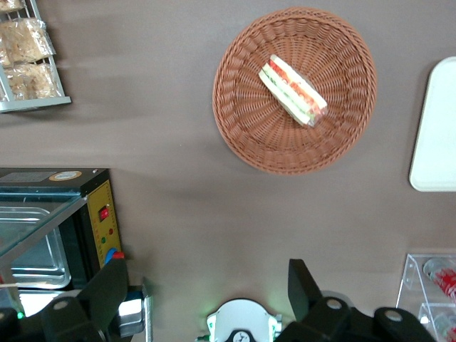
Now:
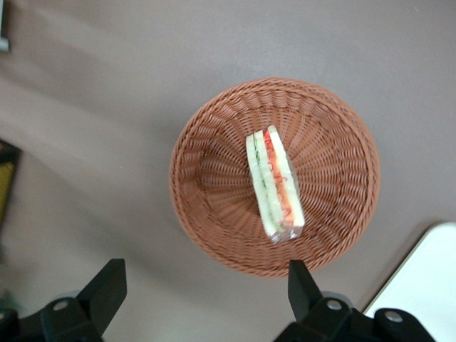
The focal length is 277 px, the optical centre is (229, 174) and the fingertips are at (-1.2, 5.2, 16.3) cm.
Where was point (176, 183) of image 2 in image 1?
[225, 130]
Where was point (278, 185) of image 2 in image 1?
[296, 90]
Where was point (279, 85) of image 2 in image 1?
[263, 22]
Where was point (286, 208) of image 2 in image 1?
[309, 100]
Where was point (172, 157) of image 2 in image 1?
[214, 112]
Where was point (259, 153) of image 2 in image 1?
[273, 78]
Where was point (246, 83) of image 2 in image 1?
[240, 34]
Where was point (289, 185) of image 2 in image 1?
[304, 85]
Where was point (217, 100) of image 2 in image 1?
[226, 56]
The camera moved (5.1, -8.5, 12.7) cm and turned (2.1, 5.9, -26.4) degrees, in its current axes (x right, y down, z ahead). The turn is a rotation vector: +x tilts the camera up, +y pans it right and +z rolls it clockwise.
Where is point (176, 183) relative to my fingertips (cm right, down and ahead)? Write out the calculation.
Match in image 1: (225, 130)
Lens distortion: small
Without the rotation = (225, 130) rotated by (-2.1, -5.9, 26.4) degrees = (215, 136)
Disparity in y = 136 - 183 = -47 px
Pixels from centre = 136 - 174 = -38 px
Depth = (focal length * move down - pixels from centre * move ahead) / disparity = (277 * (-8.5) - (-38) * 12.7) / (-47) = (-2354.5 - (-482.6)) / (-47) = -1871.9 / (-47) = 39.8 cm
Right of the camera = (x - centre x) * depth / focal length = (176 - 229) * 39.8 / 277 = -7.6 cm
Down from the camera = (y - centre y) * depth / focal length = (183 - 174) * 39.8 / 277 = 1.3 cm
Offset = (right, down, depth) - fingertips = (-7.6, 1.3, 39.8) - (-1.2, 5.2, 16.3) = (-6.4, -3.9, 23.5) cm
Between the fingers? no
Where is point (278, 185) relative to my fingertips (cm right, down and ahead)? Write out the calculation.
Match in image 1: (296, 90)
Lens distortion: small
Without the rotation = (296, 90) rotated by (-2.1, -5.9, 26.4) degrees = (294, 133)
Disparity in y = 133 - 185 = -52 px
Pixels from centre = 133 - 174 = -41 px
Depth = (focal length * move down - pixels from centre * move ahead) / disparity = (277 * (-8.5) - (-41) * 12.7) / (-52) = (-2354.5 - (-520.7)) / (-52) = -1833.8 / (-52) = 35.3 cm
Right of the camera = (x - centre x) * depth / focal length = (278 - 229) * 35.3 / 277 = 6.2 cm
Down from the camera = (y - centre y) * depth / focal length = (185 - 174) * 35.3 / 277 = 1.4 cm
Offset = (right, down, depth) - fingertips = (6.2, 1.4, 35.3) - (-1.2, 5.2, 16.3) = (7.4, -3.8, 19.0) cm
Between the fingers? no
